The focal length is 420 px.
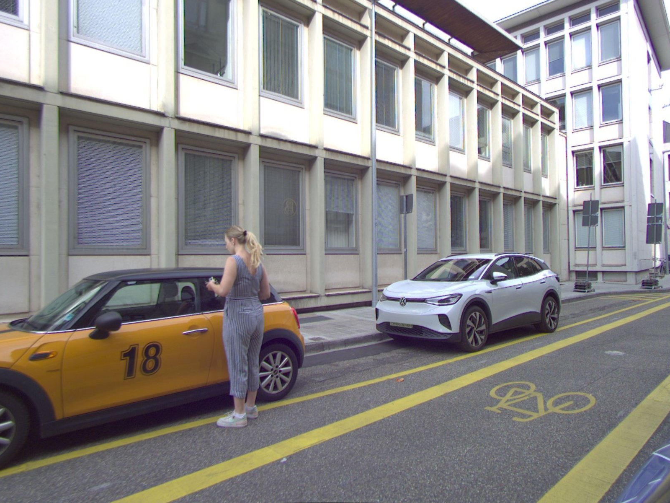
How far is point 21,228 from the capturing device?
695 centimetres

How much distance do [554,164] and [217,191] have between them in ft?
59.8

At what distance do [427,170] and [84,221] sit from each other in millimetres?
10088

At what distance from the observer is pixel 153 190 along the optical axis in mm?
8358

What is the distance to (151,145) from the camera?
831 cm

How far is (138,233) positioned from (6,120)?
2.70m

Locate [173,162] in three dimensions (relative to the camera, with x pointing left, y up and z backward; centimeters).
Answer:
(322, 170, -825)

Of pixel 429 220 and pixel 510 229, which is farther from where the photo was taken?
pixel 510 229

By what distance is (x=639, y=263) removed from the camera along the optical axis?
21.1 metres

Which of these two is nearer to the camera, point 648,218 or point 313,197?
point 313,197

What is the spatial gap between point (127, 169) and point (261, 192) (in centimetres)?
297

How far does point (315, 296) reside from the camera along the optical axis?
10594mm

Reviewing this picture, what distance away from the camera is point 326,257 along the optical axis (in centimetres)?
1128

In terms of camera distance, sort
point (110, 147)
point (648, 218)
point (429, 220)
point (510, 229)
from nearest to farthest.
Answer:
point (110, 147), point (429, 220), point (510, 229), point (648, 218)

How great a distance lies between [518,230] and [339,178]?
10418 millimetres

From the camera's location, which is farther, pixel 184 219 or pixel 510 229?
pixel 510 229

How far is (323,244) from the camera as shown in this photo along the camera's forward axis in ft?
35.5

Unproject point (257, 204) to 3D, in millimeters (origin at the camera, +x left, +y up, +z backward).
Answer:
(1786, 1040, -9543)

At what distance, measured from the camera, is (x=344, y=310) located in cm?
1089

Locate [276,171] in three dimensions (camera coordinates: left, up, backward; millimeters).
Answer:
(1541, 2013, -10845)

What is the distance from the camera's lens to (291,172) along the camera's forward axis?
10.9 m

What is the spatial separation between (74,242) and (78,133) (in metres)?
1.90

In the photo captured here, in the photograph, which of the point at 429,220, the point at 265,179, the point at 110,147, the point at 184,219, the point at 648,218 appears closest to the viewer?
the point at 110,147
